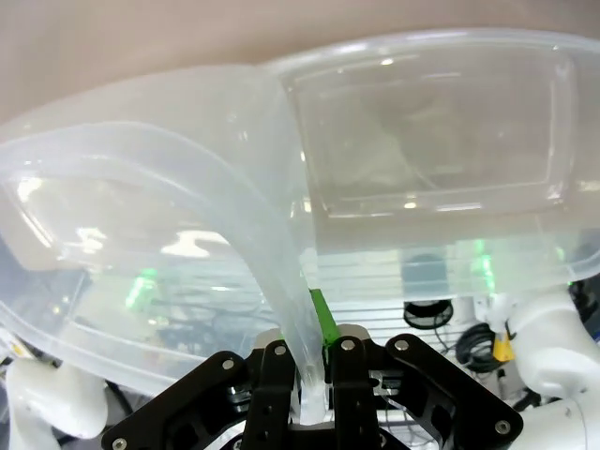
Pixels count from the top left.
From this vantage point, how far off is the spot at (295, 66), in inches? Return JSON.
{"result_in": 11.0}

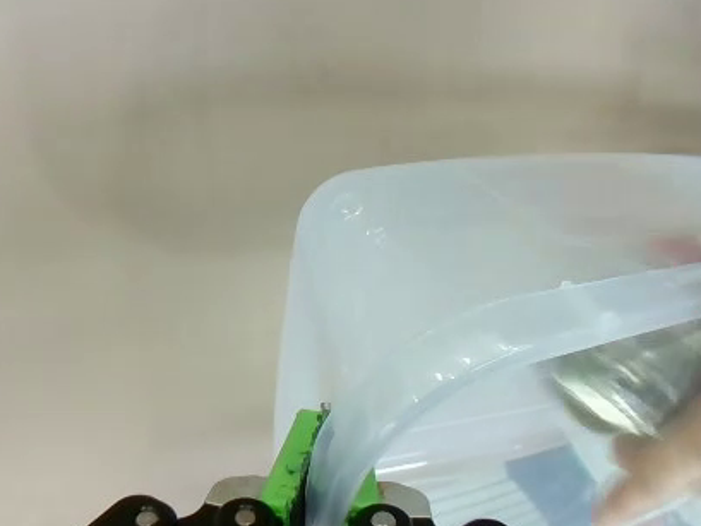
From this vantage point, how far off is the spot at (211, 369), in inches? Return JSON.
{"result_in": 14.2}

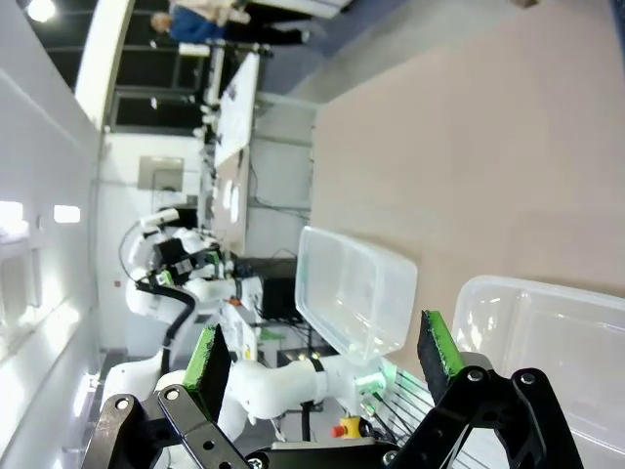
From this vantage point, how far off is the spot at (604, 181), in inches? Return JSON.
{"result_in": 11.5}

